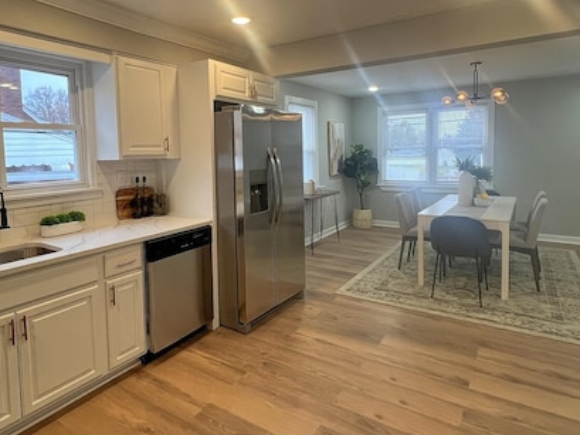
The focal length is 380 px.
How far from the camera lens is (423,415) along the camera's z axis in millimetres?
2252

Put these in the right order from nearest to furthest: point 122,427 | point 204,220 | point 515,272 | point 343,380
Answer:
point 122,427, point 343,380, point 204,220, point 515,272

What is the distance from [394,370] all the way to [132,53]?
2.98 metres

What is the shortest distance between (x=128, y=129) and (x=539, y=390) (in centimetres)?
320

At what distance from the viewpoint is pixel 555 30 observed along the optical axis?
2.54 m

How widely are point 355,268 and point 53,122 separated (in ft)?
11.7

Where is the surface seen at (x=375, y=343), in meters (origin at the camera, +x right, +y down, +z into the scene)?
(0.63, 0.93, 3.01)

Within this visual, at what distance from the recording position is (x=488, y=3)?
8.80 feet

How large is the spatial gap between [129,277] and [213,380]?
86 cm

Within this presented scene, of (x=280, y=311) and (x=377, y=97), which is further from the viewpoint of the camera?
(x=377, y=97)

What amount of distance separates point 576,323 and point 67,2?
4.51m

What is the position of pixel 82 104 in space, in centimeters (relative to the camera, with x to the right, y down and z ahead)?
(-159, -88, 274)

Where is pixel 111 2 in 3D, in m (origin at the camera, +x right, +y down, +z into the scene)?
(-1.27, -1.52, 2.45)

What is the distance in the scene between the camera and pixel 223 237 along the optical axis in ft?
10.2

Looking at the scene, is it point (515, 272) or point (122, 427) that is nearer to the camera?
point (122, 427)

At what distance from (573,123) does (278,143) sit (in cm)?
480

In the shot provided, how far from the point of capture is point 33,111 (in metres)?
2.48

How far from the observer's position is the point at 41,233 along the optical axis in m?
2.46

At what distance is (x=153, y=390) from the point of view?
246cm

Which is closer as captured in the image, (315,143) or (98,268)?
(98,268)

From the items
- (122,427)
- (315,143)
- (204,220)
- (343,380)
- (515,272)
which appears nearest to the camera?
(122,427)

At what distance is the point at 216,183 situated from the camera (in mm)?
3062

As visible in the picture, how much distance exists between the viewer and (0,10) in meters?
2.01
